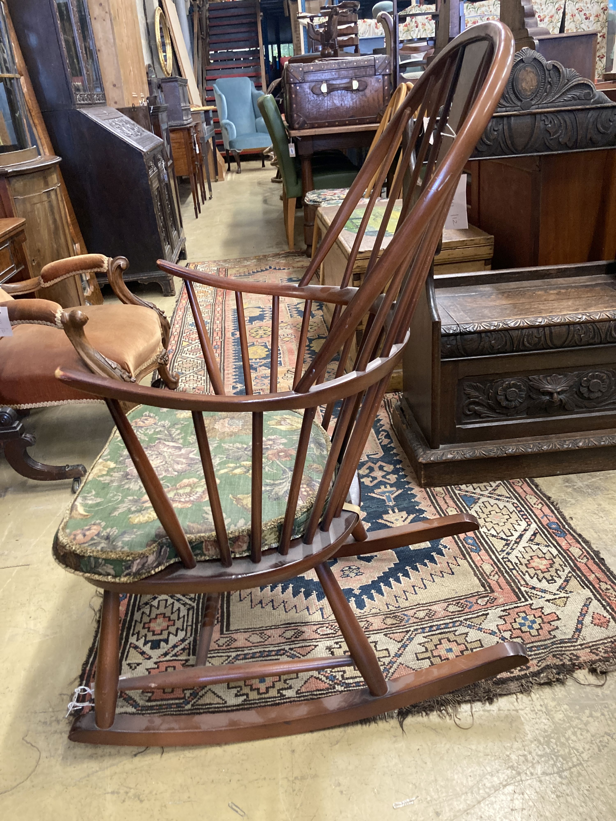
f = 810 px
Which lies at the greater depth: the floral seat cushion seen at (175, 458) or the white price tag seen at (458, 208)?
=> white price tag
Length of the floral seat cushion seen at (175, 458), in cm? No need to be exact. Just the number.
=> 42
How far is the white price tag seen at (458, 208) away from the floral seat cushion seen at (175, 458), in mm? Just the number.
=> 1278
